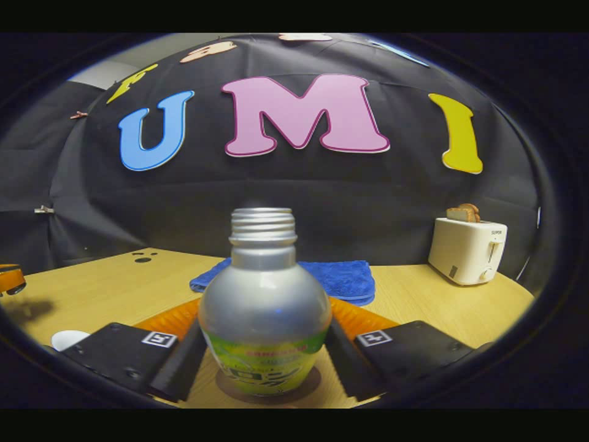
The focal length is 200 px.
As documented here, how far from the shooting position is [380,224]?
42.5cm

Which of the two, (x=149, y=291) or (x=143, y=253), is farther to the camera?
(x=143, y=253)

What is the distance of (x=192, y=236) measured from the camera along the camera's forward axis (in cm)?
50.2

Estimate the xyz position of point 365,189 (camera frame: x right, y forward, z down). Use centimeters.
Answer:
(15.8, 40.8, -7.9)

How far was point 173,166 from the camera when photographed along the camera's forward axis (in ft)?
1.444

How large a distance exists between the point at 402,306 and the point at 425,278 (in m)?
0.149

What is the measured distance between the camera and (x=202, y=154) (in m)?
0.432

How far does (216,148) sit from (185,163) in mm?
104

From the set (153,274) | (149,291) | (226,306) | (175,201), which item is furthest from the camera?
(175,201)

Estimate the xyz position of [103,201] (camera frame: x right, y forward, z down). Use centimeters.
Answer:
(-55.8, 36.4, -7.5)

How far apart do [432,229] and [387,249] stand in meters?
0.140

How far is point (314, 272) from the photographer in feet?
1.237

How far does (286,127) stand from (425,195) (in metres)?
0.366

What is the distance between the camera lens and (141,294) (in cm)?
26.5

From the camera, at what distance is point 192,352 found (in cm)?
5.7

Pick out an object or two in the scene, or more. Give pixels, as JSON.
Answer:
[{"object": "silver-shouldered green metal water bottle", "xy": [264, 319]}]

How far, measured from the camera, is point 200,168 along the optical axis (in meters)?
0.442

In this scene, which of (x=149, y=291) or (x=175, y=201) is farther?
(x=175, y=201)
